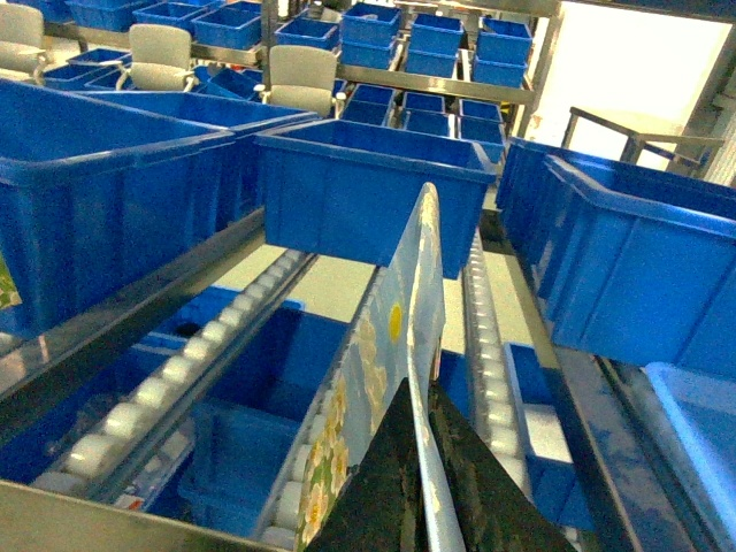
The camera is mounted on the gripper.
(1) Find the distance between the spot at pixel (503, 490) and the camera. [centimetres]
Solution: 6.8 centimetres
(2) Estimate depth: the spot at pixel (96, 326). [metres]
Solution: 0.415 metres
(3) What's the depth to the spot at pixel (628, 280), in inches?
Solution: 17.4 inches
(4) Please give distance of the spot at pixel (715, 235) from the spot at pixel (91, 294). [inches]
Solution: 22.6 inches
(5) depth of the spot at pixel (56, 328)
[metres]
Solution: 0.401 metres
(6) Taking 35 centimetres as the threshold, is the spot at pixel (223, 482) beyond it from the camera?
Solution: yes
